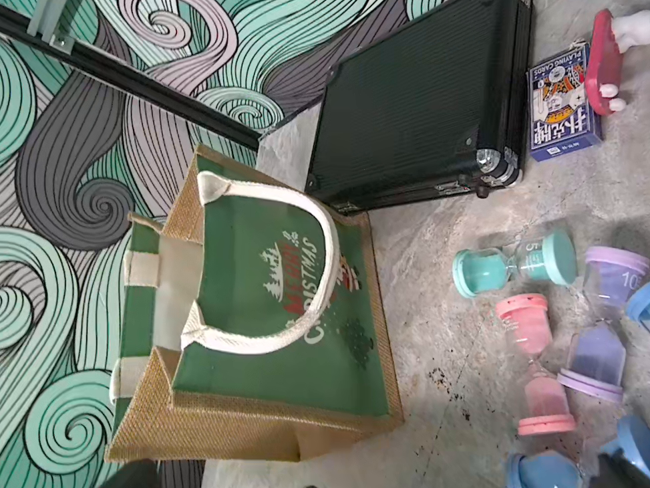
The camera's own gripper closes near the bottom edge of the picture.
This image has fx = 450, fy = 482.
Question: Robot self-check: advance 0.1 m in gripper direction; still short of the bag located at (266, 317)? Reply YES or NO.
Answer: YES.

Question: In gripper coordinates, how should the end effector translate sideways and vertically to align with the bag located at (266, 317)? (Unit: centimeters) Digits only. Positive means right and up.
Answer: (-8.8, -15.9)

